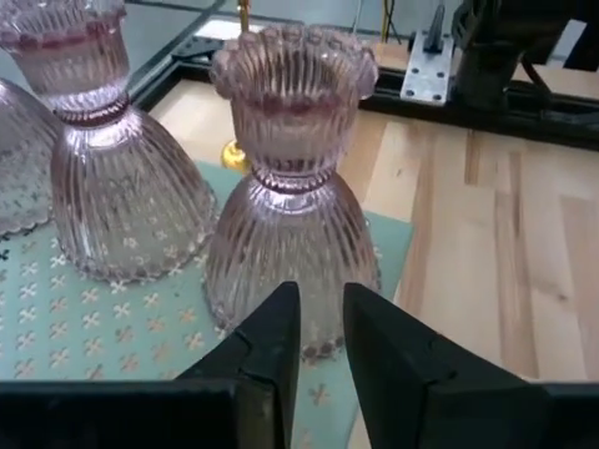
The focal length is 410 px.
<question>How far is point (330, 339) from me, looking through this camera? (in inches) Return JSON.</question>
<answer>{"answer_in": 5.3}</answer>
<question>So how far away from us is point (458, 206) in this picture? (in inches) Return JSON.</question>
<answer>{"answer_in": 14.9}</answer>
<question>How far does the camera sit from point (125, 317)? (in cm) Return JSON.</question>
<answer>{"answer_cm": 14.9}</answer>
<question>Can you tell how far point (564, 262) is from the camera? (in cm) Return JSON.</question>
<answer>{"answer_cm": 33.9}</answer>
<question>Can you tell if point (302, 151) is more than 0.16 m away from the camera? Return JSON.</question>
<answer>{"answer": false}</answer>
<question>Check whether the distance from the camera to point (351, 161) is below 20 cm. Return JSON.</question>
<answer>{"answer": false}</answer>
